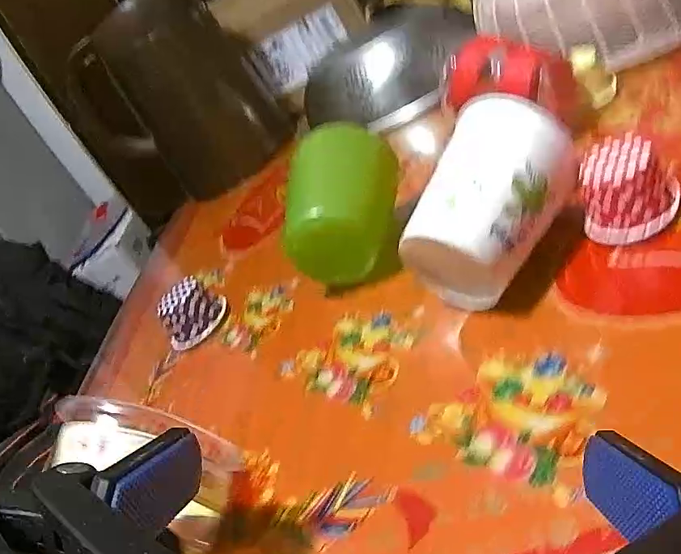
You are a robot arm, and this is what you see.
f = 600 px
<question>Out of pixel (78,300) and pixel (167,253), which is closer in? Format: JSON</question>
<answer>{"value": "pixel (167,253)"}</answer>
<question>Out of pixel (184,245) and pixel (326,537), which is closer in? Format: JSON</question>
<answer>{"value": "pixel (326,537)"}</answer>
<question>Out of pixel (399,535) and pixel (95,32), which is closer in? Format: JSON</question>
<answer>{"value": "pixel (399,535)"}</answer>
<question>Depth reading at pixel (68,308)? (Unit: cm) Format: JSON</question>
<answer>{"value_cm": 111.4}</answer>
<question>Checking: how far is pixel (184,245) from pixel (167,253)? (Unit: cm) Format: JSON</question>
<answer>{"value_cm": 2.6}</answer>
